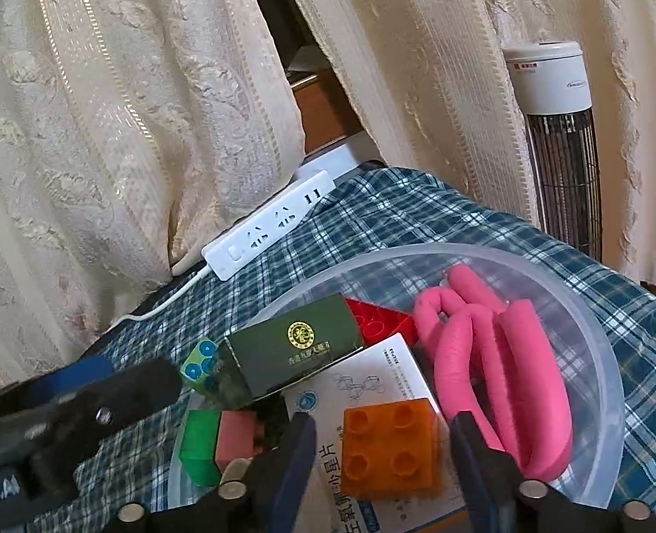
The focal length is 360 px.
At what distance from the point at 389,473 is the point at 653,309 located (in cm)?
16.0

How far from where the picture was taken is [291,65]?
0.505 metres

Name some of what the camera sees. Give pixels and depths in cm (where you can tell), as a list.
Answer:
- white power strip [272,226]: 43.9 cm
- tower heater [559,138]: 41.6 cm
- white medicine box [384,506]: 10.6 cm
- dark green box [290,348]: 15.6 cm
- orange brick [390,451]: 10.4 cm
- clear plastic bowl [600,337]

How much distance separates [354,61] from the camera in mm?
446

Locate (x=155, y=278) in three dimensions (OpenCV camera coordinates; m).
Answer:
(-0.253, 0.008, 0.487)

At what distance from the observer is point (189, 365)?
0.197 meters

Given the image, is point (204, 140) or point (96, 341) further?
point (96, 341)

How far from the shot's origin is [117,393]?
10.1cm

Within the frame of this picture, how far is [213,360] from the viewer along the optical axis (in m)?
0.179

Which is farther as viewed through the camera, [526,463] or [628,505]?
[526,463]

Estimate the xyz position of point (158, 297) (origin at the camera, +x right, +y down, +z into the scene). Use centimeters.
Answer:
(-26.1, 3.8, 51.0)

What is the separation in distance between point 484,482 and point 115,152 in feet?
1.639

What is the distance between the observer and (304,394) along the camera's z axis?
15.8 cm

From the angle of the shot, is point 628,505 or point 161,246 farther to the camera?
point 161,246

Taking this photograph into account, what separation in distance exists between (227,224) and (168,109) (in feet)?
0.661

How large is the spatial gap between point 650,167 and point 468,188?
57.5 cm

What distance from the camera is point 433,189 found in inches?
14.23

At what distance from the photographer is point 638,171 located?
50.9cm
